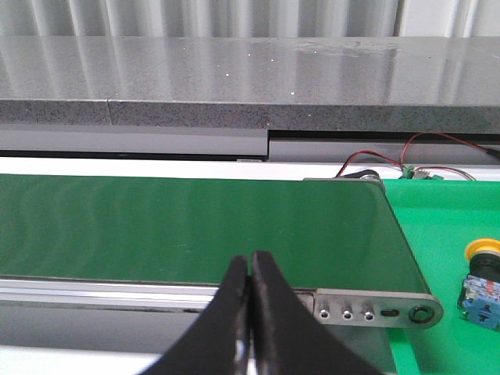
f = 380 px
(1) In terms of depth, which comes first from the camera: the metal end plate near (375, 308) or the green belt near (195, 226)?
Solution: Looks like the metal end plate.
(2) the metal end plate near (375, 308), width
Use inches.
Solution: Maybe 1.0 in.
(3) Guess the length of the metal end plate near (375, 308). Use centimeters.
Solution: 8.3 cm or so.
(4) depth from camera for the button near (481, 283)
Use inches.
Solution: 12.2 in.
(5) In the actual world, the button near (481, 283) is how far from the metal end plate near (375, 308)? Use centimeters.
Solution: Around 12.0 cm.
